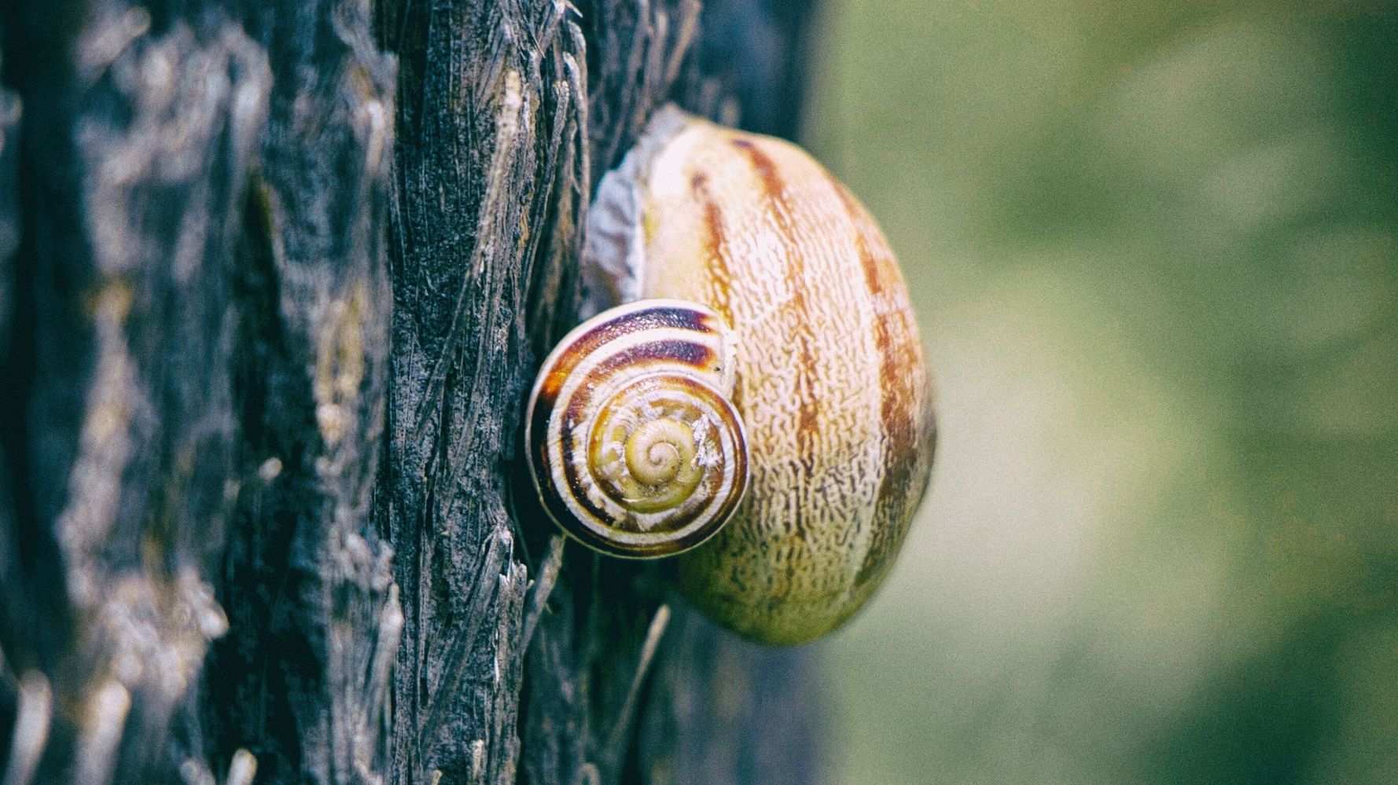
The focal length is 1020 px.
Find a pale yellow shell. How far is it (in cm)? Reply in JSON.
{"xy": [789, 364], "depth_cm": 4.8}
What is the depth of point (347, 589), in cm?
4.0
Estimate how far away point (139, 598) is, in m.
0.035
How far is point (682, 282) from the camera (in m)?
0.050
